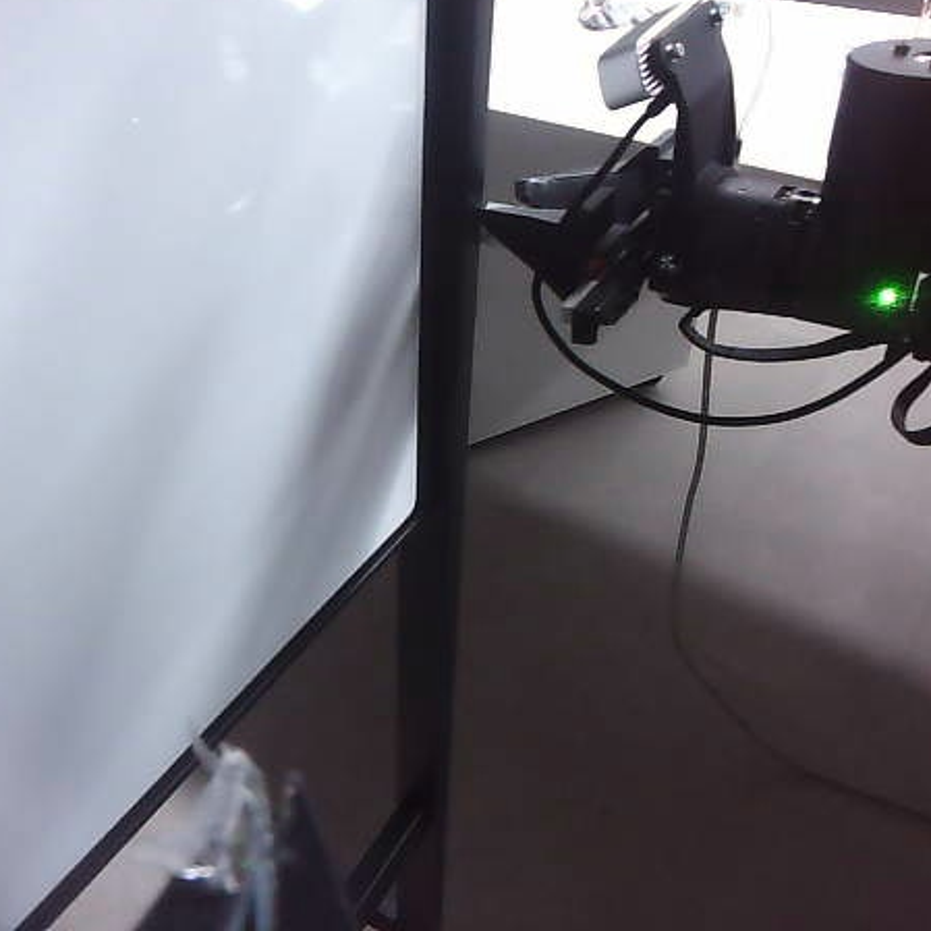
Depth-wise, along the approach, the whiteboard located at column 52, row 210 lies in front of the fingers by 210 mm.
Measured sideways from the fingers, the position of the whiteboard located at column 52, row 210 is 83 mm to the left.
